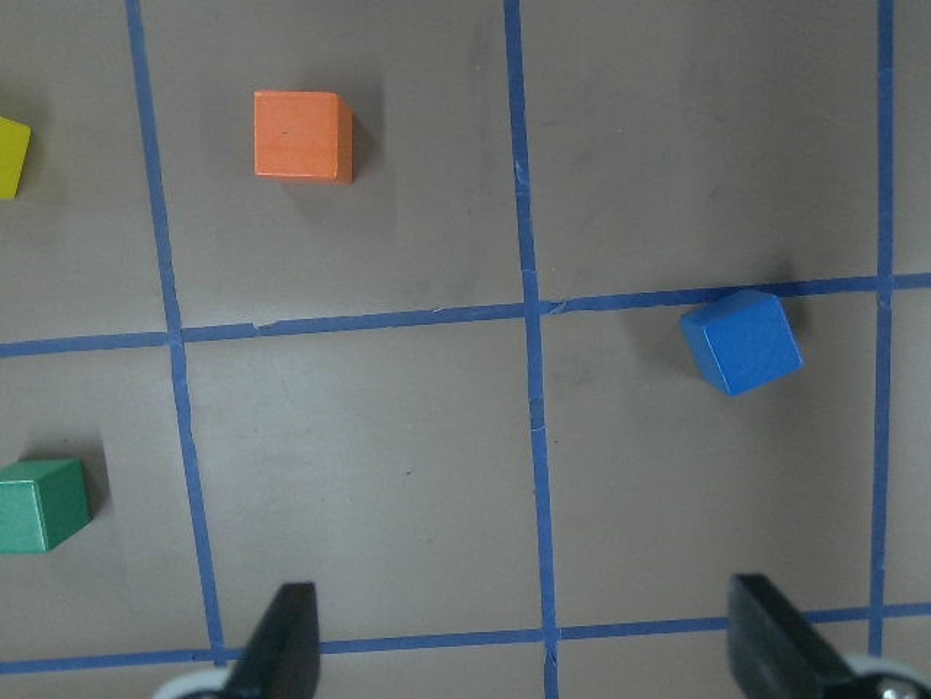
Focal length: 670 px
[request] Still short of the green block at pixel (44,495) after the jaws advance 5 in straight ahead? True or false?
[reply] True
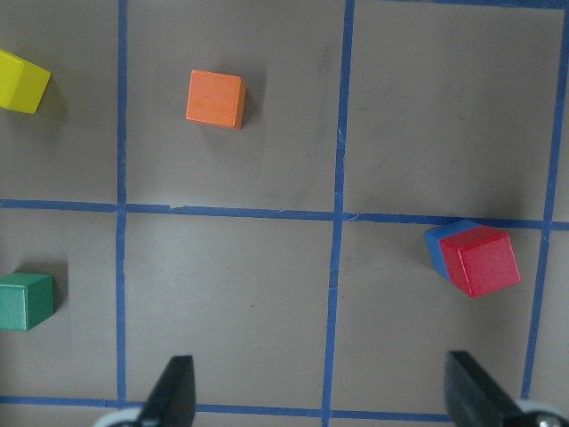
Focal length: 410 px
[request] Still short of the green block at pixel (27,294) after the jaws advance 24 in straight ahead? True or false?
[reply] False
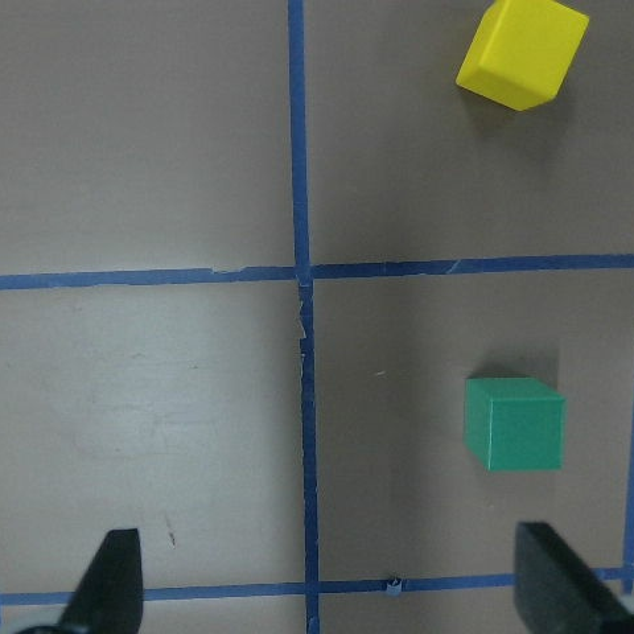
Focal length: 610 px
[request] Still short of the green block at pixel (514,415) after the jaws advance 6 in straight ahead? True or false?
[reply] True
